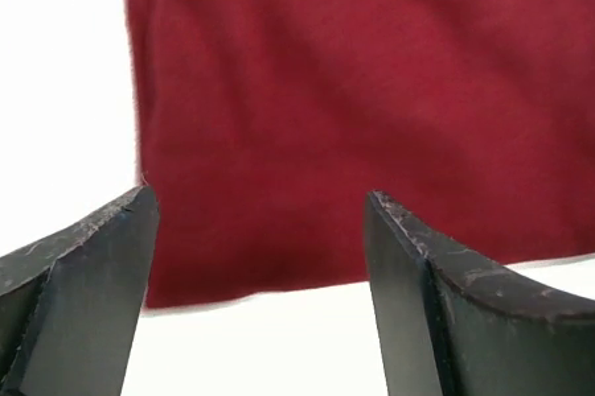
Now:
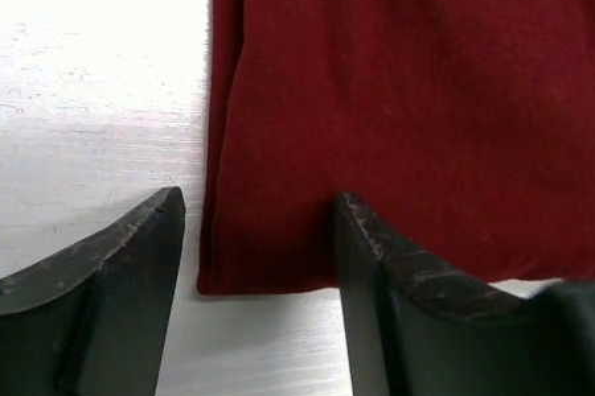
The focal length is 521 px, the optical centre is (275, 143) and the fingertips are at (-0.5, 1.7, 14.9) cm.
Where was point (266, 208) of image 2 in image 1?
[188, 237]
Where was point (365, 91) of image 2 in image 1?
[261, 129]
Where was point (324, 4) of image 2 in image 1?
[217, 62]
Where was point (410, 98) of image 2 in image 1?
[303, 130]
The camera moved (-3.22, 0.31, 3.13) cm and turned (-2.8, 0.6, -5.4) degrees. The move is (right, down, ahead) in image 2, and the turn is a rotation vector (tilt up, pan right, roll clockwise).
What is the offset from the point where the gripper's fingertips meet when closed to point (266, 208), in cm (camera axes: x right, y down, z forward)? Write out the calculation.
Match in image 1: (188, 237)
Lens distortion: small
With the camera's turn undone = (188, 237) rotated by (2.8, -0.6, 5.4) degrees = (176, 202)
Disparity in x = 176 - 266 = -90 px
Pixels from centre = 176 - 275 = -99 px
Depth = (focal length * move right - pixels from centre * move ahead) / disparity = (521 * (-3.22) - (-99) * 3.13) / (-90) = (-1677.62 - (-309.87)) / (-90) = -1367.75 / (-90) = 15.2 cm
Right of the camera = (x - centre x) * depth / focal length = (266 - 275) * 15.2 / 521 = -0.3 cm
Down from the camera = (y - centre y) * depth / focal length = (208 - 143) * 15.2 / 521 = 1.9 cm
Offset = (right, down, depth) - fingertips = (-0.3, 1.9, 15.2) - (-0.5, 1.7, 14.9) = (0.2, 0.2, 0.3) cm
Would closing now pinch that exact spot? yes
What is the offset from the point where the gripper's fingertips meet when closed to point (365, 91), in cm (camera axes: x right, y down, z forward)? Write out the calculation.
Match in image 1: (261, 129)
Lens distortion: small
With the camera's turn undone = (261, 129) rotated by (2.8, -0.6, 5.4) degrees = (258, 102)
Disparity in x = 258 - 365 = -107 px
Pixels from centre = 258 - 275 = -17 px
Depth = (focal length * move right - pixels from centre * move ahead) / disparity = (521 * (-3.22) - (-17) * 3.13) / (-107) = (-1677.62 - (-53.21)) / (-107) = -1624.41 / (-107) = 15.2 cm
Right of the camera = (x - centre x) * depth / focal length = (365 - 275) * 15.2 / 521 = 2.6 cm
Down from the camera = (y - centre y) * depth / focal length = (91 - 143) * 15.2 / 521 = -1.5 cm
Offset = (right, down, depth) - fingertips = (2.6, -1.5, 15.2) - (-0.5, 1.7, 14.9) = (3.1, -3.2, 0.3) cm
Would closing now pinch that exact spot? no
